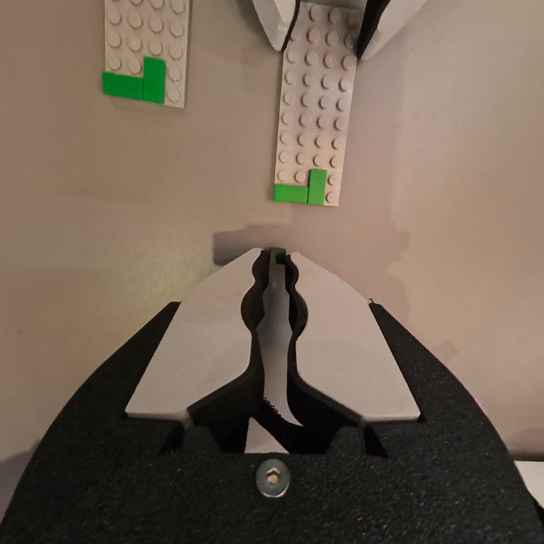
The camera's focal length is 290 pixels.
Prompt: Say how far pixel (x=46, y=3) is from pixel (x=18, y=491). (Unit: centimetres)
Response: That's roughly 17 centimetres.

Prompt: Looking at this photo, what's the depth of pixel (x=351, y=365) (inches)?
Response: Its depth is about 3 inches.

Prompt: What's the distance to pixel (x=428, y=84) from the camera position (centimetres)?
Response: About 14 centimetres from the camera.

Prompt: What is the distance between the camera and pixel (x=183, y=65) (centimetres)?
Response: It's 13 centimetres away.

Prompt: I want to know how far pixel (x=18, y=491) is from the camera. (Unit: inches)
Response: It's about 2 inches away.

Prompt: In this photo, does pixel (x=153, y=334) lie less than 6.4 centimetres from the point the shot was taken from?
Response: No

